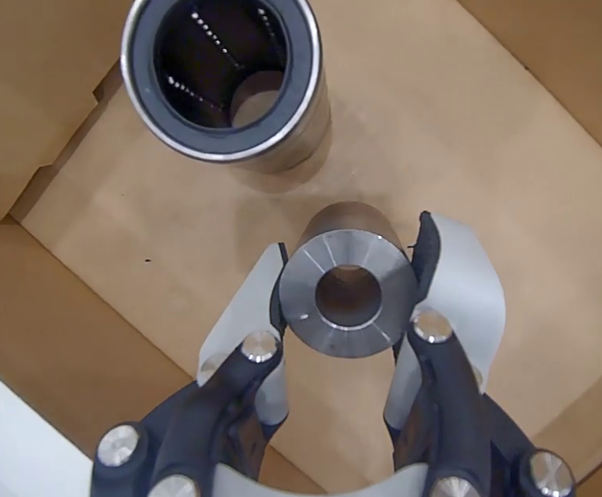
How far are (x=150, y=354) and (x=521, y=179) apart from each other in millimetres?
179

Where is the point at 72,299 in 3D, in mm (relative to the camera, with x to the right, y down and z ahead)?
(-99, 22, 169)

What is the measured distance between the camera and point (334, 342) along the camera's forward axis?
0.106m

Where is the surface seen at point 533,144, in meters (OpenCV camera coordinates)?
(0.093, -0.042, 0.141)

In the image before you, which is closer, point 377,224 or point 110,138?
point 377,224

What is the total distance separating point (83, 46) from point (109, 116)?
3.0cm

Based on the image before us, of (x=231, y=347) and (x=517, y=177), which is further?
(x=517, y=177)

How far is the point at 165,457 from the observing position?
6.7cm

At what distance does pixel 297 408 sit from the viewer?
0.178 metres

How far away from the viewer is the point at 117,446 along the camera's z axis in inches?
2.88

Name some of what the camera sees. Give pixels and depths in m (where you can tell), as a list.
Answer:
- small steel bushing (345, 338): 0.105 m
- larger bearing (297, 145)

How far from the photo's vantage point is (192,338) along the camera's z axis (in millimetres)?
179

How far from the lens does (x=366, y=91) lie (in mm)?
149

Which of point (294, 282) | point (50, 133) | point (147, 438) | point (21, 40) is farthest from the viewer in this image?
point (50, 133)

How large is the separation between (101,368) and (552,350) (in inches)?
7.46

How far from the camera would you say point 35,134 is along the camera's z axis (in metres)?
0.158

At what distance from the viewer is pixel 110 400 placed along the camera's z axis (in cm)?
14.2

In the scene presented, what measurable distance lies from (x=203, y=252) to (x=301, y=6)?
0.367ft
